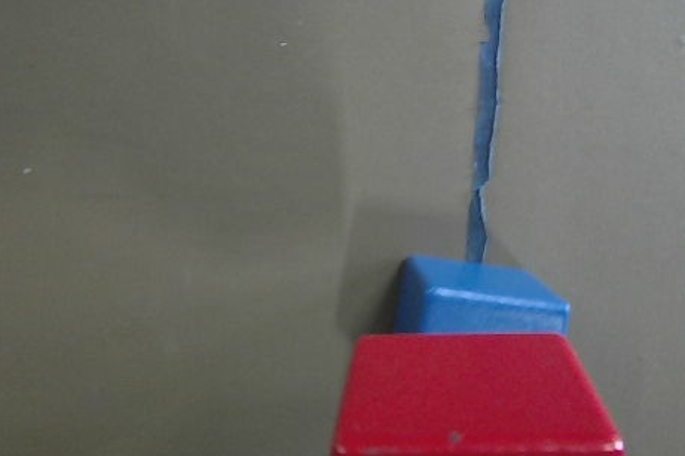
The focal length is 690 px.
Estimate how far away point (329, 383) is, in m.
0.270
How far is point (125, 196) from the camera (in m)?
0.254
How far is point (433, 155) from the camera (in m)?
0.272
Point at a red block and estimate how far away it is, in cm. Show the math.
Position in the image: (449, 415)
Edges: (341, 415), (608, 415)
Apparent size = 608 - 341 = 267 px
Physical size ~ 5.1 cm
Depth = focal length * physical size / apparent size = 690 * 5.1 / 267 = 13.2 cm
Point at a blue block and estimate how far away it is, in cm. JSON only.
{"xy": [449, 296], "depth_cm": 22.5}
